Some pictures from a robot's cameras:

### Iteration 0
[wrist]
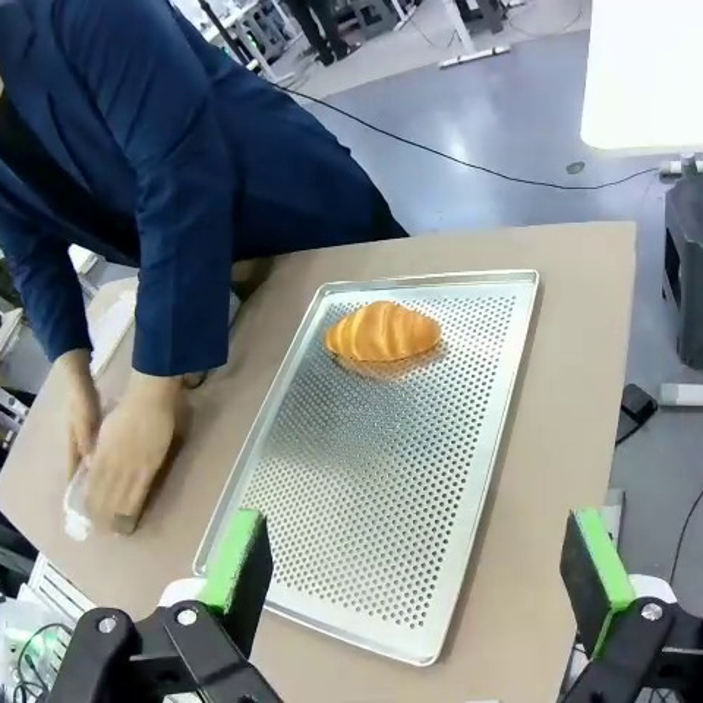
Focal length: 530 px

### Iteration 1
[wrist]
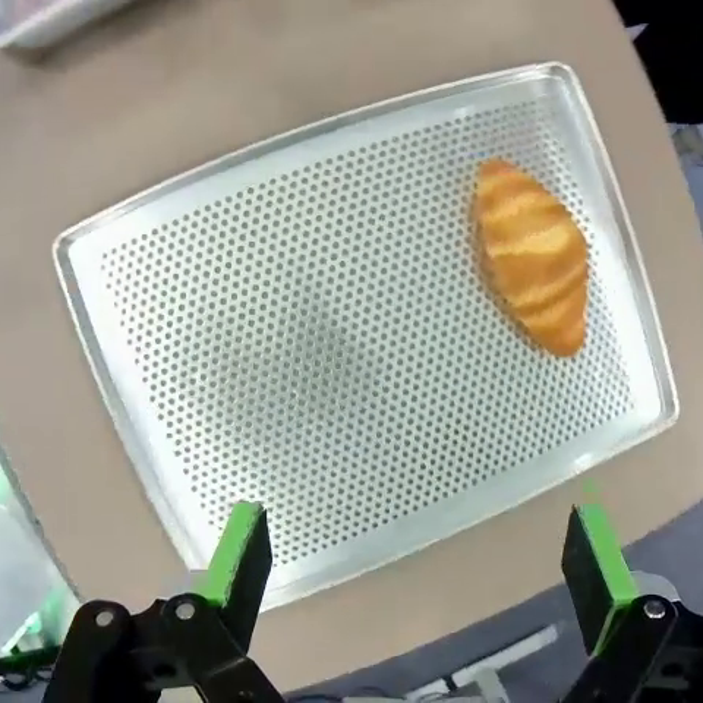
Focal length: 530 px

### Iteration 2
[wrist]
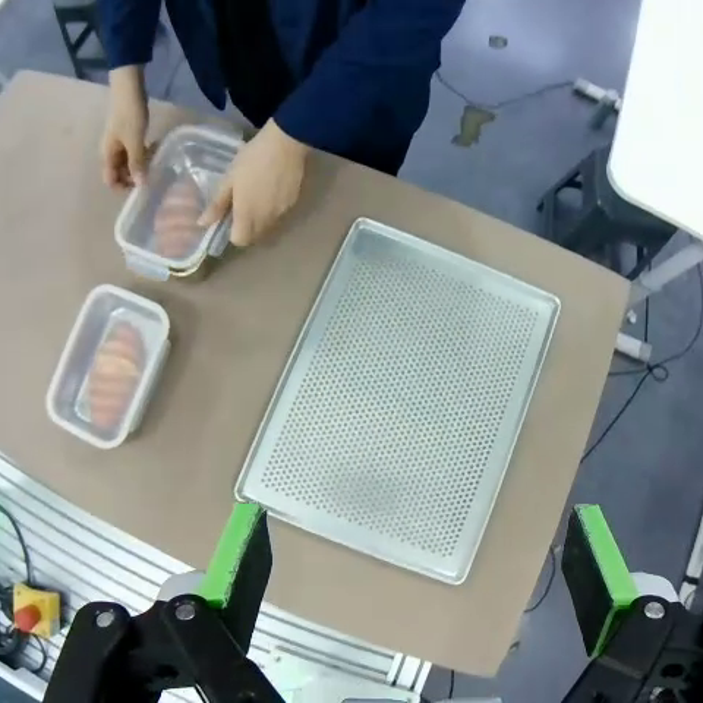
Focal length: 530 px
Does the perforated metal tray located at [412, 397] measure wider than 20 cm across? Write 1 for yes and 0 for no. 1
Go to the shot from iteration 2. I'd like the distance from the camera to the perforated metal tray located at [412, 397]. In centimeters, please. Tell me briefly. Along the camera's viewing axis, the perforated metal tray located at [412, 397] is 67.4 cm out.
